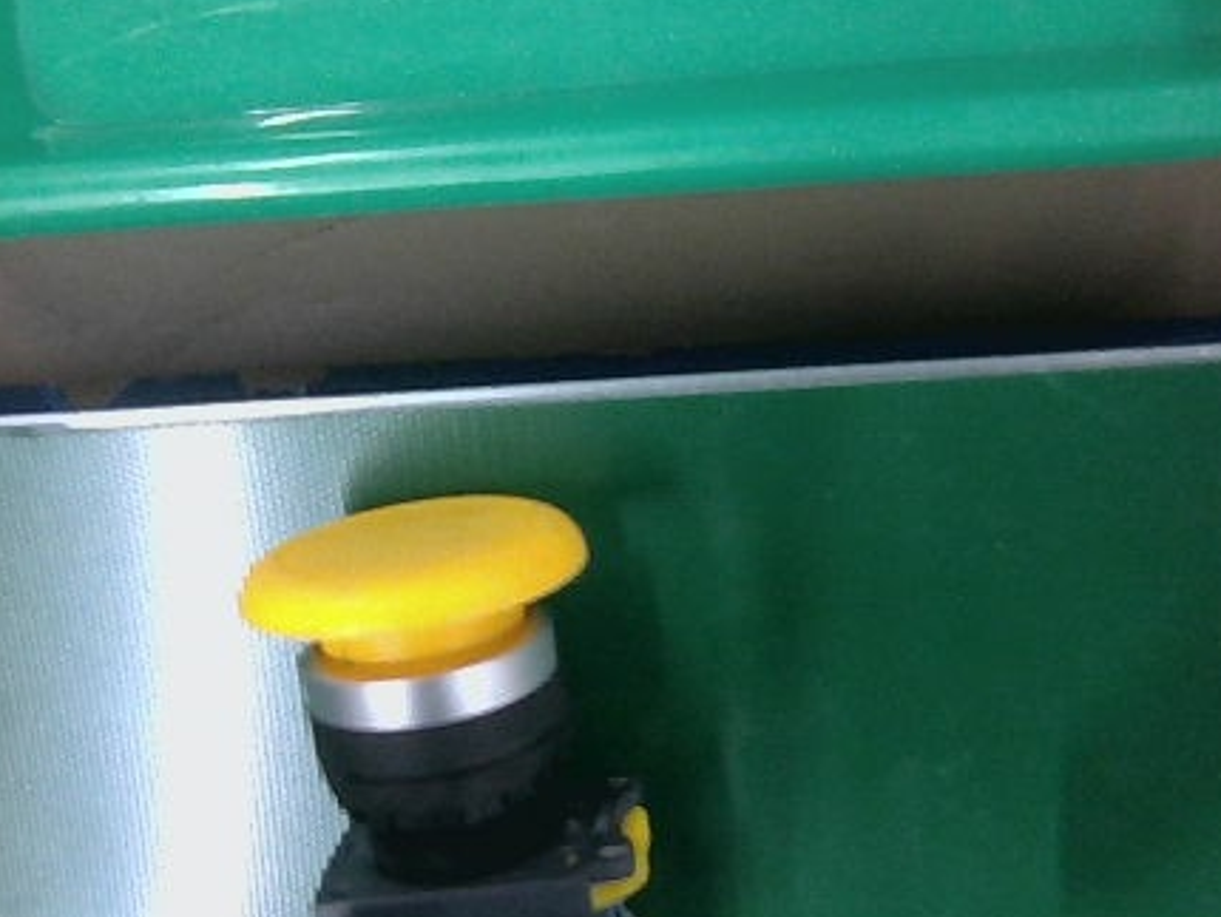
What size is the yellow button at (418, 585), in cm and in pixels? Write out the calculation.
True size: about 4.0 cm
Edge pixels: (246, 614), (585, 558)
Apparent size = sqrt((585 - 246)^2 + (614 - 558)^2) = 344 px
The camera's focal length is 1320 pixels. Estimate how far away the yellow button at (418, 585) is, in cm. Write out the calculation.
Depth = focal length * true size / apparent size = 1320 * 4.0 / 344 = 15.3 cm
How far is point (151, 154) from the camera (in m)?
0.215
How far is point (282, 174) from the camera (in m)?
0.206
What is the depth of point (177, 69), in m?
0.228
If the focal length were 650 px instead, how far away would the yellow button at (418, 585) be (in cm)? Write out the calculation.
Depth = focal length * true size / apparent size = 650 * 4.0 / 344 = 7.6 cm
